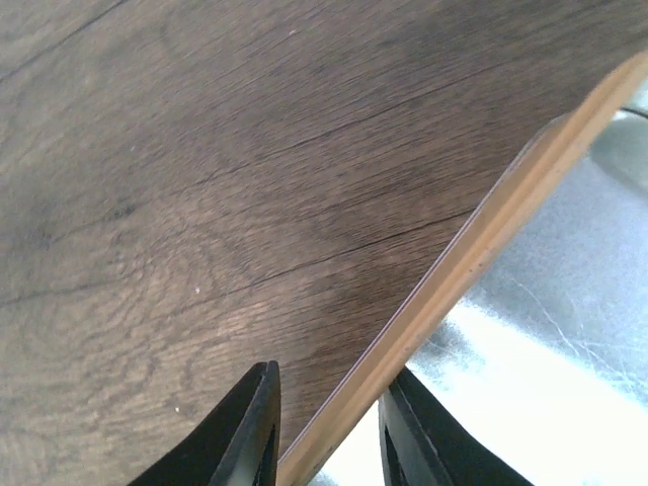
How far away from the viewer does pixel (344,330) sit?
About 13.4 centimeters
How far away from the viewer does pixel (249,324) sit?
About 14.3 centimeters
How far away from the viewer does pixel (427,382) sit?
About 12.6 centimeters
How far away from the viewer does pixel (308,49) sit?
About 13.2 centimeters
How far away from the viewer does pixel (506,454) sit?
About 12.1 centimeters
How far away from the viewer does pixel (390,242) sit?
About 12.9 centimeters
